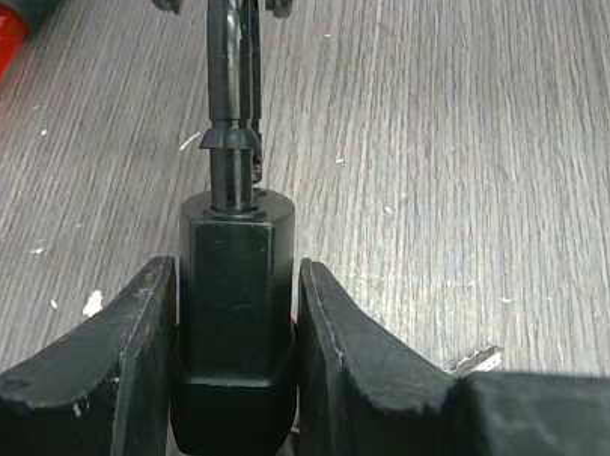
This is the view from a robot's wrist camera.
Tell me which of point (237, 404) and point (353, 107) is more distant from the lens. Point (353, 107).
Tell me which of point (407, 387) and point (553, 349) is more distant from the lens. Point (553, 349).
Tell me which of point (21, 256) and point (222, 68) is more distant from the lens. Point (21, 256).
What is the distance between point (21, 256) and point (222, 68), measured point to point, in centimetres? 10.1 centimeters.
How far does the camera sit from point (54, 277), in centimetres? 17.3 centimeters.
How far is it from point (353, 107) over to point (407, 387), in centimetres? 18.4 centimeters.
